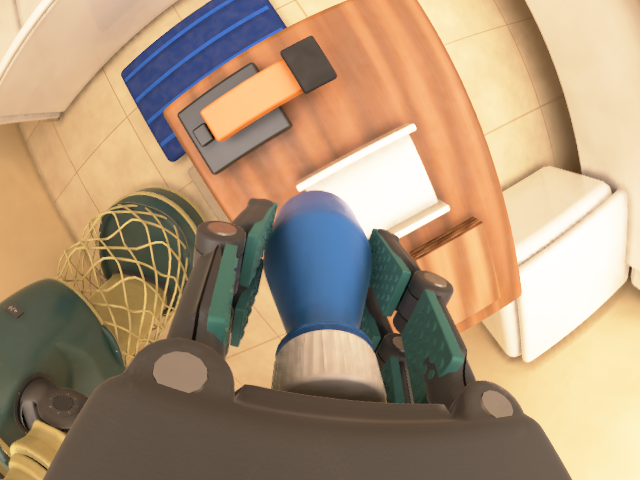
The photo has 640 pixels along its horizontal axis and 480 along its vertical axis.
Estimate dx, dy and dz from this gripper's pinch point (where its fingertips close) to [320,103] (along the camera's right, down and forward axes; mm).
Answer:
(4, -194, 213)

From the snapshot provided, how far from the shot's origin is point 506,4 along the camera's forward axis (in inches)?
33.29

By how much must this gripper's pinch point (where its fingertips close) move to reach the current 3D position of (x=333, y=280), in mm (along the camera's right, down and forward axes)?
(7, -4, -36)

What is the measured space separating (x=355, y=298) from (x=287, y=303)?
2.2 centimetres

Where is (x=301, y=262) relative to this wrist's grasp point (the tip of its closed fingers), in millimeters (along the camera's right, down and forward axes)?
(-3, -9, -29)

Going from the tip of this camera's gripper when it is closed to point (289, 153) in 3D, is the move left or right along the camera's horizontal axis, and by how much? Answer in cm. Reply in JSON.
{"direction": "left", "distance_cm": 3.7}

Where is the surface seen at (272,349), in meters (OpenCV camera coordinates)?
(-0.266, 0.612, 1.505)

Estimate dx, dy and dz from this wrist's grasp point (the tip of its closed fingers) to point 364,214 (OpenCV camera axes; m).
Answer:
(0.064, -0.052, 0.261)

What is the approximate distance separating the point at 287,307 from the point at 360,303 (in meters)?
0.025

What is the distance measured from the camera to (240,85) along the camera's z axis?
27.1 cm

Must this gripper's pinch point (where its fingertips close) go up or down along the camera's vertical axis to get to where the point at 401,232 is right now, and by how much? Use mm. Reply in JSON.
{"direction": "up", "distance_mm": 27}

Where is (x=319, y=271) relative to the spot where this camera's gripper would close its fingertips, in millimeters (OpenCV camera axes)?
(3, -7, -34)

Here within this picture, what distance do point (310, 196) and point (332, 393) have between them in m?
0.111

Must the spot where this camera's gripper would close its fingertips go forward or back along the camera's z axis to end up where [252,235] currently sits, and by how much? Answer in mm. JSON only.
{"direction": "back", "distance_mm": 38}

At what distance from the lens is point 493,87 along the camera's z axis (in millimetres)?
1021

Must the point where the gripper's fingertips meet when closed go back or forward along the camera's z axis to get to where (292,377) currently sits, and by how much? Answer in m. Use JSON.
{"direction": "back", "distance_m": 0.071}

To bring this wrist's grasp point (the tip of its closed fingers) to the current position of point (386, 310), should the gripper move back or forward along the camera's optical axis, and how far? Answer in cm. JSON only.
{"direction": "back", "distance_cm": 2.6}

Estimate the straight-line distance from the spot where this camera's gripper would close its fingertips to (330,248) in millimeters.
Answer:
28

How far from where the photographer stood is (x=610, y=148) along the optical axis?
0.666 meters

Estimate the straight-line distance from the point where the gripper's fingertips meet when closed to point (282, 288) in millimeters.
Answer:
32
